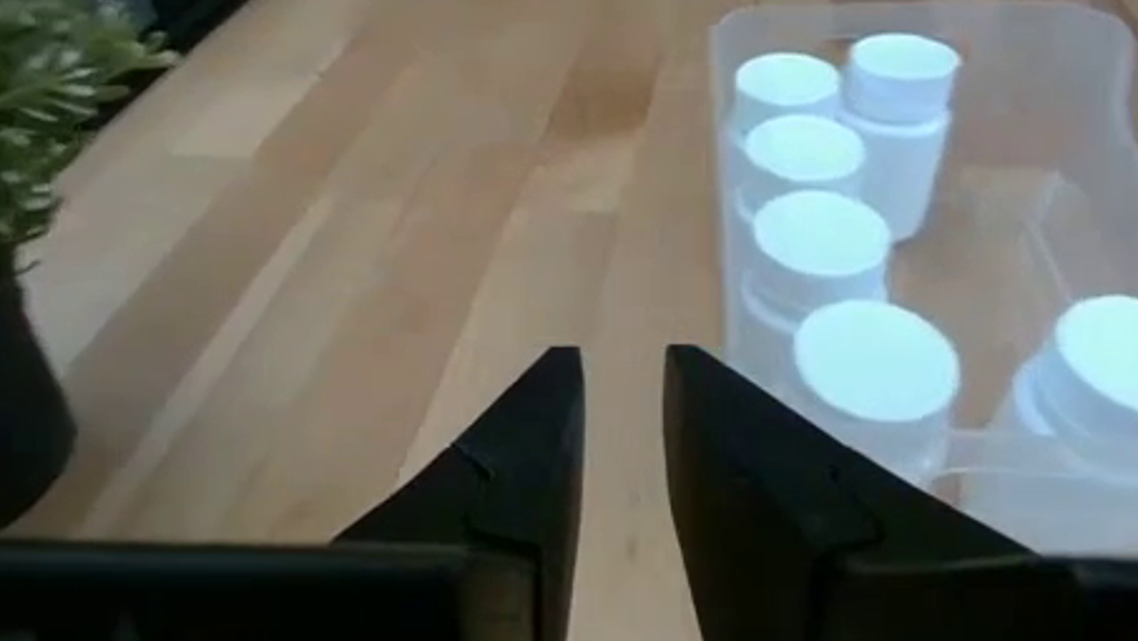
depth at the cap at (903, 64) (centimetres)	28.3
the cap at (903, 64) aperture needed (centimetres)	3.4
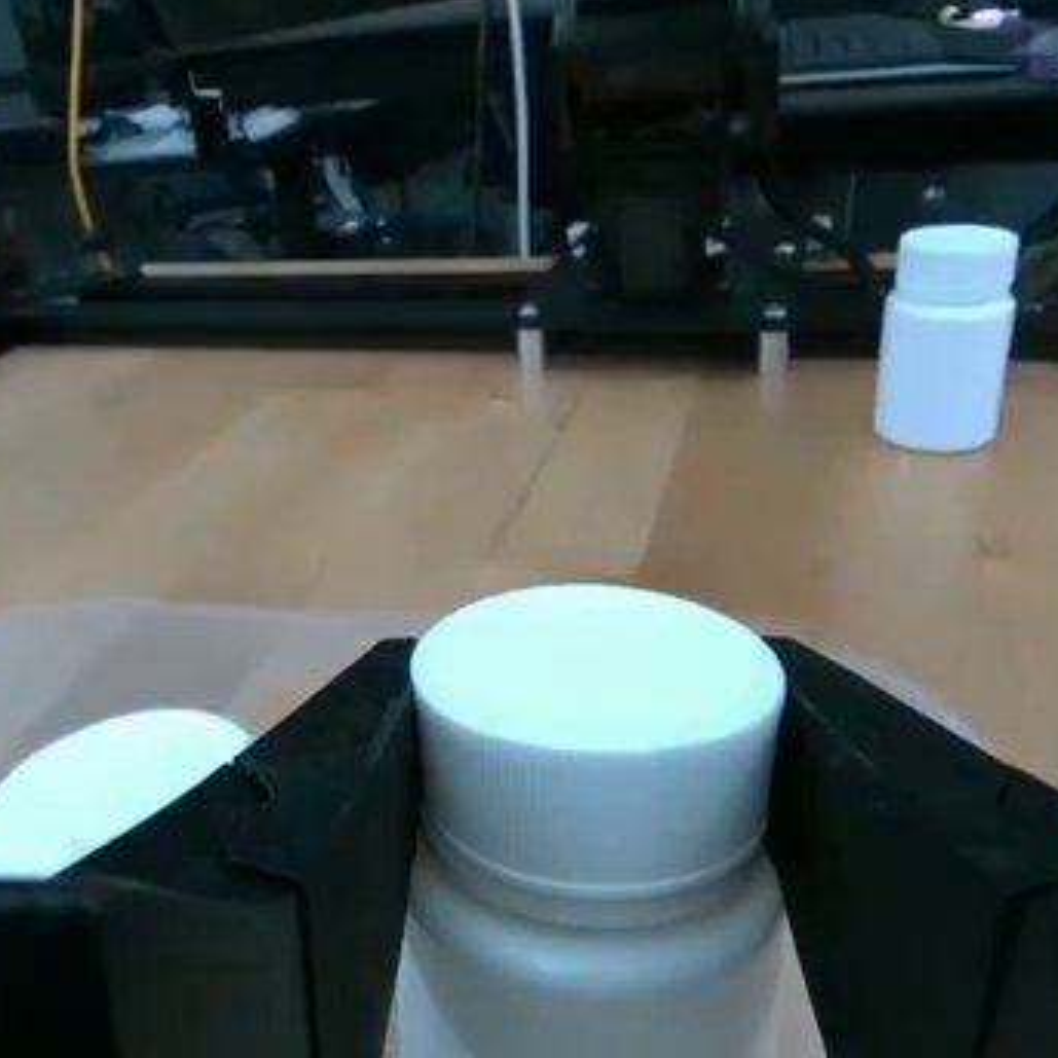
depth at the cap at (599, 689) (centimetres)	9.2
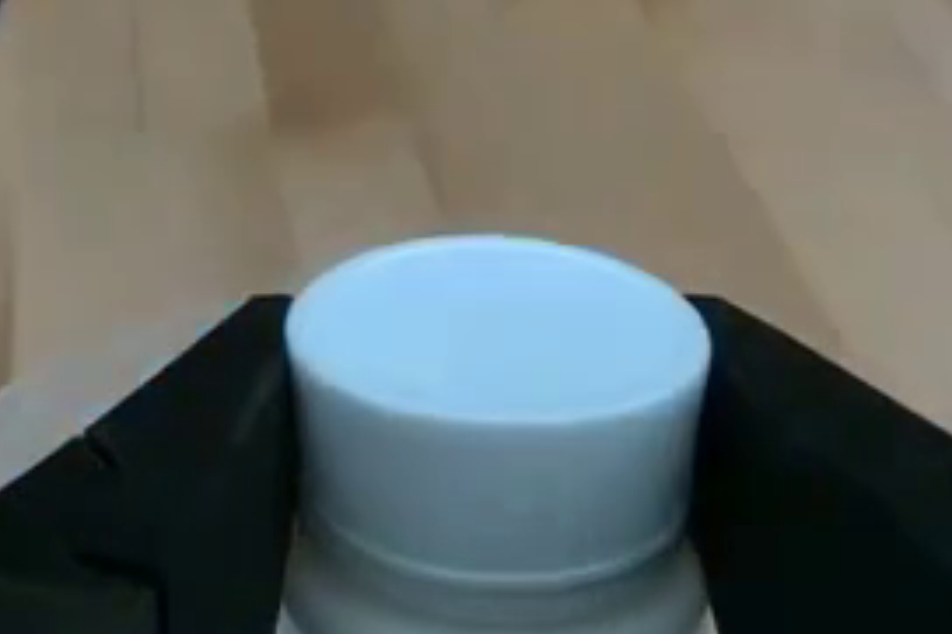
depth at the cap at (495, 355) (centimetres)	9.3
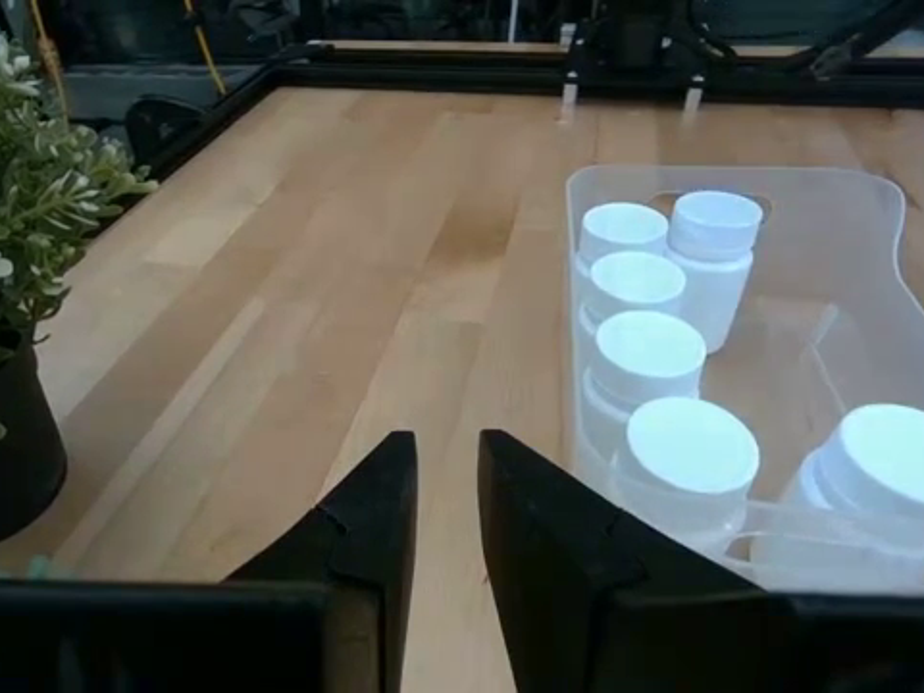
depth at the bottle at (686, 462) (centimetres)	17.7
